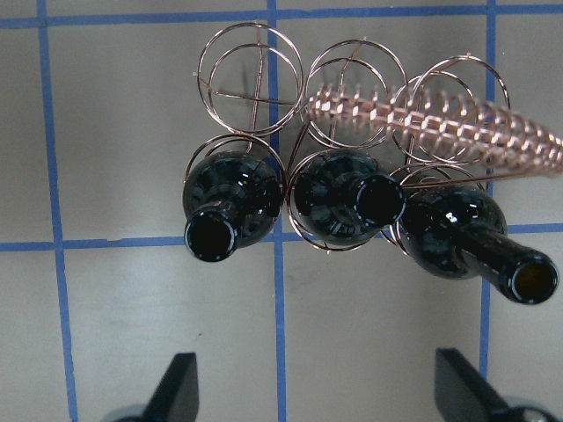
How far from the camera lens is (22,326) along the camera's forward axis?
45.8 centimetres

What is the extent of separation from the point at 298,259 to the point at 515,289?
274mm

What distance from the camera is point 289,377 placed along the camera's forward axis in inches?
18.50

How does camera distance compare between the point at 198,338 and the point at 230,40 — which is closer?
the point at 230,40

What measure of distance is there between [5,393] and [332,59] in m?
0.53

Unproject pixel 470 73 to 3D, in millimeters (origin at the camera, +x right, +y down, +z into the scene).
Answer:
(197, -145, 435)

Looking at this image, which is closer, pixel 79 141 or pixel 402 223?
pixel 402 223

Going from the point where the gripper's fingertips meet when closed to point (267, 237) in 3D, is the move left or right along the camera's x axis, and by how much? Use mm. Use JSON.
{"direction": "left", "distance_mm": 32}

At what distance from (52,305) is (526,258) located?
0.47m

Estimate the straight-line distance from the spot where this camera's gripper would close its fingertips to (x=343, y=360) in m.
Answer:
0.34

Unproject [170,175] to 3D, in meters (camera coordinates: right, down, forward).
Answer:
(-0.127, -0.036, 0.442)

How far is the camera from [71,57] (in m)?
0.43

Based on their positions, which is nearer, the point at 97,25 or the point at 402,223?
the point at 402,223

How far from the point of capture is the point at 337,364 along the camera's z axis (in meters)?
0.47

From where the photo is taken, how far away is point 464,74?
435 millimetres

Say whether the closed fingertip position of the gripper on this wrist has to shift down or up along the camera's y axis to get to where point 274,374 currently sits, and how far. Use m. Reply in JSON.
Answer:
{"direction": "down", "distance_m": 0.132}

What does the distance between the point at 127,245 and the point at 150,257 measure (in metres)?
0.03

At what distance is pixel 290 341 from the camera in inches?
18.32

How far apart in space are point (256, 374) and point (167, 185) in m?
0.24

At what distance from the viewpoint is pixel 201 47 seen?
0.43m

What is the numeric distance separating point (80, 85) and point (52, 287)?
22.5 centimetres

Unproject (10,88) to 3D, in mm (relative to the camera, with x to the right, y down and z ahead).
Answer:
(-293, -128, 429)

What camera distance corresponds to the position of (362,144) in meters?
0.43

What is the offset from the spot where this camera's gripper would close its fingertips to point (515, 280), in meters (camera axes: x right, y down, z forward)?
(0.101, -0.024, 0.039)

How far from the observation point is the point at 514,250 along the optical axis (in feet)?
0.68
